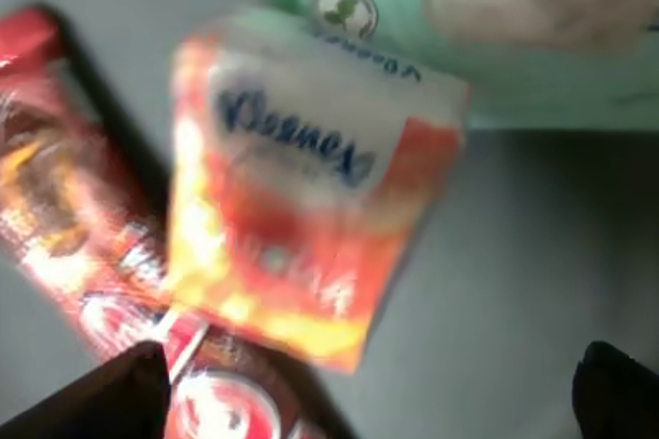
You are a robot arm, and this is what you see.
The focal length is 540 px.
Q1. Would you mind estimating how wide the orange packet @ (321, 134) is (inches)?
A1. Approximately 1.9 inches.

